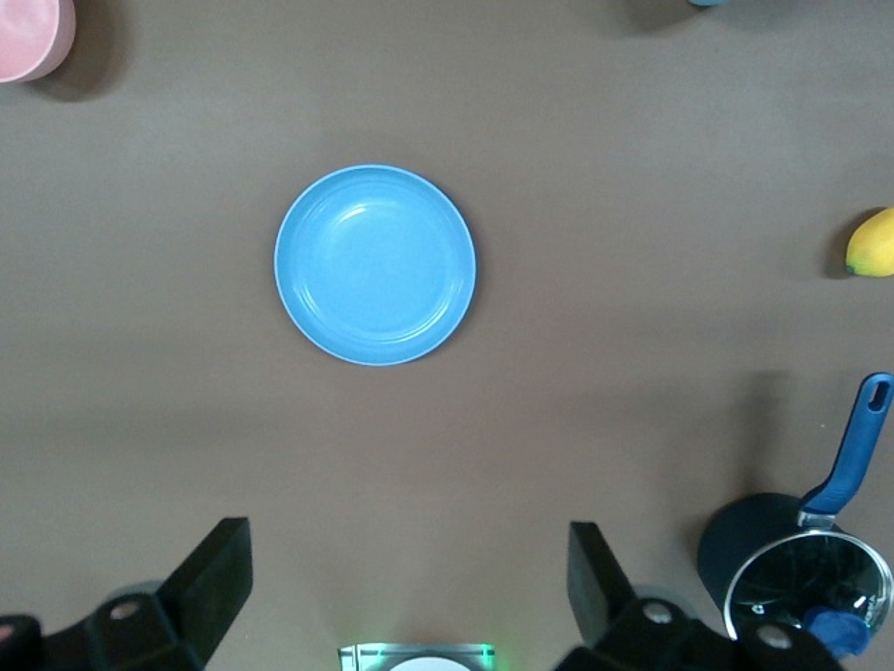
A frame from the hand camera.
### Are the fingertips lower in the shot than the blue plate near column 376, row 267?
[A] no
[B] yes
B

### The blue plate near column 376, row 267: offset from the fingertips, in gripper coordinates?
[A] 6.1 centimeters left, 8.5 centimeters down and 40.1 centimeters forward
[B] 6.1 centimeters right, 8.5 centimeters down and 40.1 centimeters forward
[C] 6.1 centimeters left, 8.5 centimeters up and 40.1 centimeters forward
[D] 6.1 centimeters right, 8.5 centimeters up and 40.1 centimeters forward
C

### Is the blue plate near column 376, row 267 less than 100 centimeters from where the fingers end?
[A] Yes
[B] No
A

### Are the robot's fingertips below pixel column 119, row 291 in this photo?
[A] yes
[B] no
A

